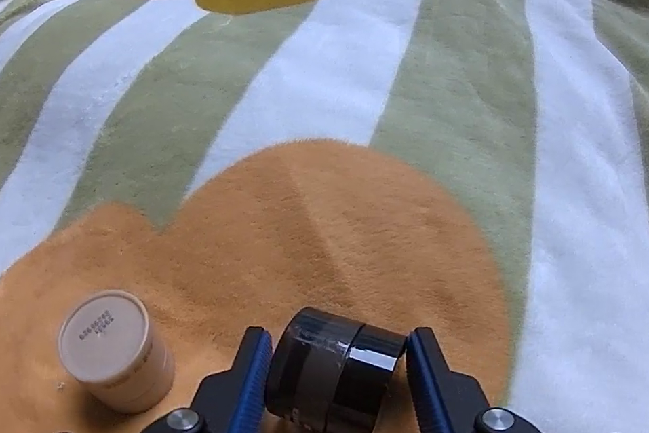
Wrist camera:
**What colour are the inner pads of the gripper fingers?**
The inner pads are blue.

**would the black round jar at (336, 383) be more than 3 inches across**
Nope

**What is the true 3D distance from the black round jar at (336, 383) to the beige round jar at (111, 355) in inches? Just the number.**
2.7

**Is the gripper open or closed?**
The gripper is partly open, with its fingers on either side of a black jar.

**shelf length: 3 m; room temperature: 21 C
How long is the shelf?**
3 m

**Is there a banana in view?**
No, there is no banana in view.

